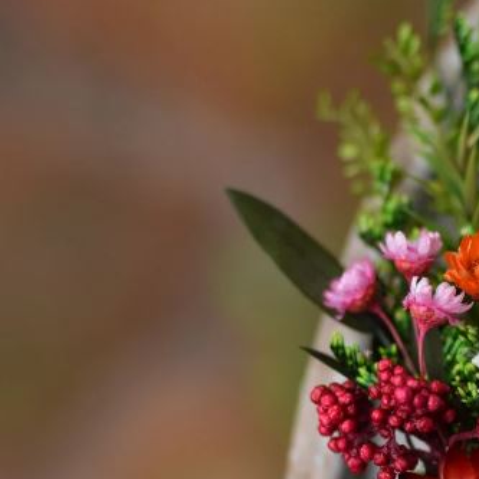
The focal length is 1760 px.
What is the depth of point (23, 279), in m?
0.278
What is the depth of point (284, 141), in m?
0.285
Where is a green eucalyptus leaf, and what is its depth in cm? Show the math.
Pixel: (294, 252)
Edges: (232, 189), (371, 331)
Size in pixels = sqrt((371 - 232)^2 + (331 - 189)^2) = 199 px
True size: about 2.4 cm
Depth = focal length * true size / size in pixels = 1760 * 2.4 / 199 = 21.2 cm
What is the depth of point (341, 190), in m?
0.285
